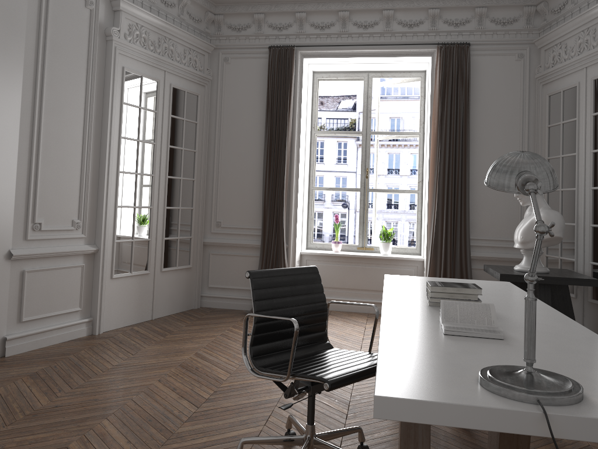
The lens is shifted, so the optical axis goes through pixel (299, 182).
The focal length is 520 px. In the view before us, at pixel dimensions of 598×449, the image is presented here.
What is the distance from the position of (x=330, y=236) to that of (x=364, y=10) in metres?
4.60

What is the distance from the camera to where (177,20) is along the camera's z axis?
18.9 feet

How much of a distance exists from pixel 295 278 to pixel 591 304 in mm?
3324

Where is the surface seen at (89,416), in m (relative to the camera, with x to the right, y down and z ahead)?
(-1.19, 1.33, 2.93)

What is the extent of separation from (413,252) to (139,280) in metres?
3.28

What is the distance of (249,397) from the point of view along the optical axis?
331cm

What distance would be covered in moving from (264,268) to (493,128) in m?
3.01

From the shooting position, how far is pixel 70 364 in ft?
12.6

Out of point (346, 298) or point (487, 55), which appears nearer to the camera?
point (487, 55)

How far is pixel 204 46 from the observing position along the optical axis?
6.06m

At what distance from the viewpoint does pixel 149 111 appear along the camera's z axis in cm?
532

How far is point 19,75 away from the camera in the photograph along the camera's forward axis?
4056mm

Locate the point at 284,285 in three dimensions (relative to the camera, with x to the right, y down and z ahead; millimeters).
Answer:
(-74, 509, 2554)

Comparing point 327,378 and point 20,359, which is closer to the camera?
point 327,378

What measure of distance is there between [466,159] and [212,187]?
2.96 meters

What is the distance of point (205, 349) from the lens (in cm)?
438

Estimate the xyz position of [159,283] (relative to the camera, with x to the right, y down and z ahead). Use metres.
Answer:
(-1.48, 1.07, 5.50)

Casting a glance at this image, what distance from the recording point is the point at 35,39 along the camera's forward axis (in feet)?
13.7

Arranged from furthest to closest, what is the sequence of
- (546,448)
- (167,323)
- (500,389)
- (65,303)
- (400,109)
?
(400,109) > (167,323) > (65,303) > (546,448) > (500,389)

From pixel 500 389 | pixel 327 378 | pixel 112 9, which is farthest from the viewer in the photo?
pixel 112 9

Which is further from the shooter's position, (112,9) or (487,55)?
(487,55)

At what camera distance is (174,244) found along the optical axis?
572cm

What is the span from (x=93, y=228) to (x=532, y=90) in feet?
15.7
